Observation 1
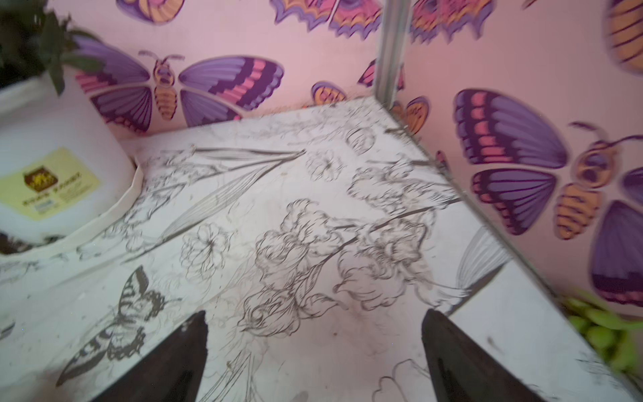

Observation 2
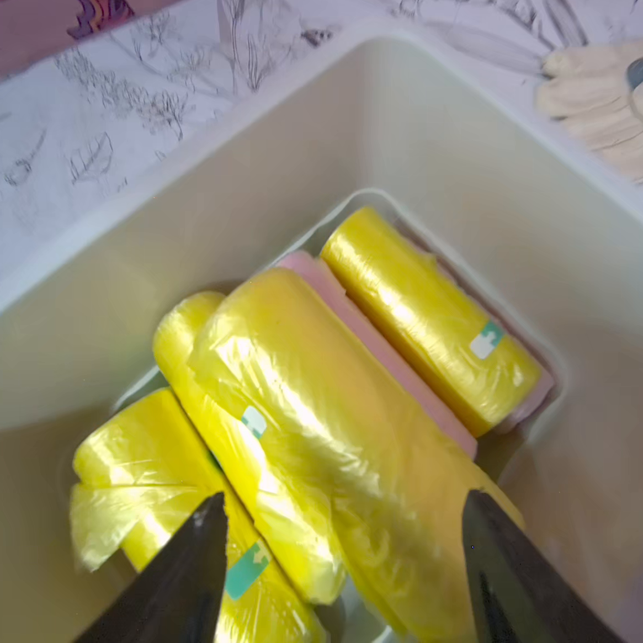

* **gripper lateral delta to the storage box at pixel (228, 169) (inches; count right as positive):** -2
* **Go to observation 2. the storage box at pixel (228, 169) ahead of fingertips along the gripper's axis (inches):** 4
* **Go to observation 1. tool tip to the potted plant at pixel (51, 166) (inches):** 11
